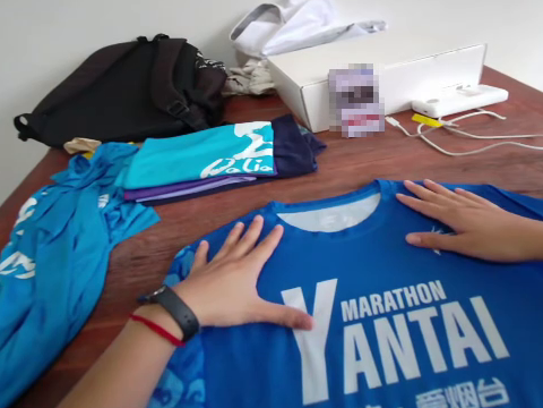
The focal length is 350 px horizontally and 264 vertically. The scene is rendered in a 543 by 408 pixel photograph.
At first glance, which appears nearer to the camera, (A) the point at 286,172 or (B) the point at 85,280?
(B) the point at 85,280

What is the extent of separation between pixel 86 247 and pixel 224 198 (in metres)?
0.196

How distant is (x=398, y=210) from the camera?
17.71 inches

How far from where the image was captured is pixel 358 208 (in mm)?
465

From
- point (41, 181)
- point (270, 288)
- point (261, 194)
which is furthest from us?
point (41, 181)

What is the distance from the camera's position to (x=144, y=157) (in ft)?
1.865

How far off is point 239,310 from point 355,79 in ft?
1.419

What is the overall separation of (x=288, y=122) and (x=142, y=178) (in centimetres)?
27.7

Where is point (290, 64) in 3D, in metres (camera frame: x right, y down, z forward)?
(0.036, -0.348, 0.610)

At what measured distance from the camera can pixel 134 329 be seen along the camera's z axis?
1.080 ft

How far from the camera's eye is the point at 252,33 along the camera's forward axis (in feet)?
2.436

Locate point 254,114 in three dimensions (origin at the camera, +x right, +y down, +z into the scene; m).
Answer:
(-0.039, -0.262, 0.755)

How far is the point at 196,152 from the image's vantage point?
560 mm

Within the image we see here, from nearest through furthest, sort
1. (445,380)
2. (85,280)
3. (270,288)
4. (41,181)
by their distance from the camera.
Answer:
(445,380) → (270,288) → (85,280) → (41,181)

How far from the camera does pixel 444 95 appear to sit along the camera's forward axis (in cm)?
56.8

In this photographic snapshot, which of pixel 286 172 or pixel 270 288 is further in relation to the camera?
pixel 286 172

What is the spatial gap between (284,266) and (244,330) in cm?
8.9

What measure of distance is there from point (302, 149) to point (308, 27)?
45.3 cm

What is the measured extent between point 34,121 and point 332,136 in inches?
24.50

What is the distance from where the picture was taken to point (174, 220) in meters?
0.529

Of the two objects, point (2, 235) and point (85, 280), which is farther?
point (2, 235)

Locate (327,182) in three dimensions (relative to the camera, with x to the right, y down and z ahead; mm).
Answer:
(81, -40, 508)

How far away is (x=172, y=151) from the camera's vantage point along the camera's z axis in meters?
0.571
